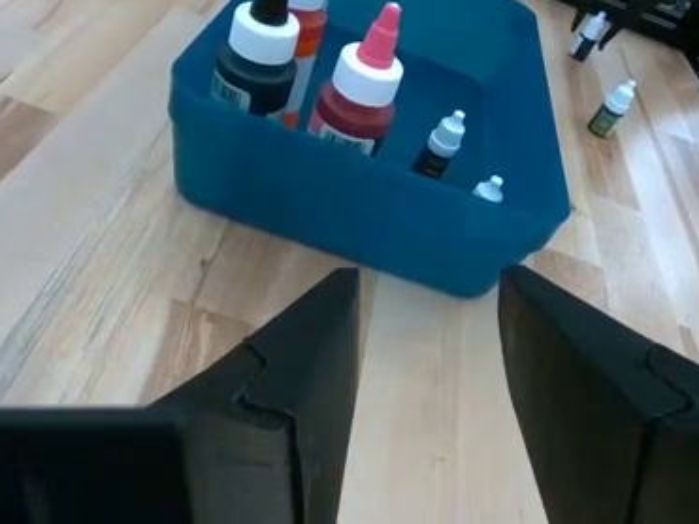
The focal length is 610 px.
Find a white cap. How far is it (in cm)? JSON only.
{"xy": [368, 83], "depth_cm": 24.9}
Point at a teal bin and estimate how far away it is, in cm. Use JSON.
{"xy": [340, 200], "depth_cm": 27.8}
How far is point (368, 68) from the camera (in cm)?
24.9
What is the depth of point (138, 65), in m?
0.36
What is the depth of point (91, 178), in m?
0.29
